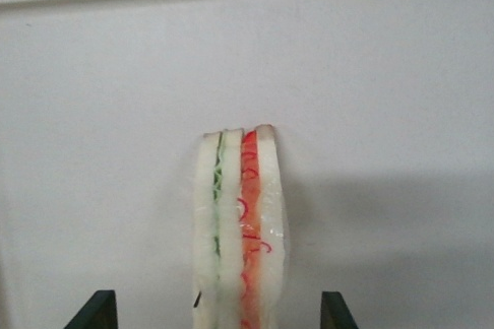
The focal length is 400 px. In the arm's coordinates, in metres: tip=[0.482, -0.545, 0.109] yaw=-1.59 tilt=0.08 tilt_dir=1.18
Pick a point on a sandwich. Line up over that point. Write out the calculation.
Sandwich: pixel (237, 261)
Spot straight below the gripper: (230, 270)
Offset right in the image ~ 0.003 m
Offset up in the image ~ 0.004 m
Image right, in the arm's axes = (cos(yaw), sin(yaw)) = (cos(-1.59), sin(-1.59)) = (-0.019, -1.000)
Image up, in the arm's axes = (-sin(yaw), cos(yaw)) = (1.000, -0.019)
Move = offset right * image right + offset up * image up = 0.003 * (-0.019, -1.000) + 0.004 * (1.000, -0.019) = (0.004, -0.003) m
Target = tip + move = (0.482, -0.545) + (0.004, -0.003) = (0.486, -0.548) m
Length of the move = sqrt(0.004**2 + (-0.003)**2) = 0.005 m
Already lined up (within 0.02 m)? 0.005 < 0.02, so yes
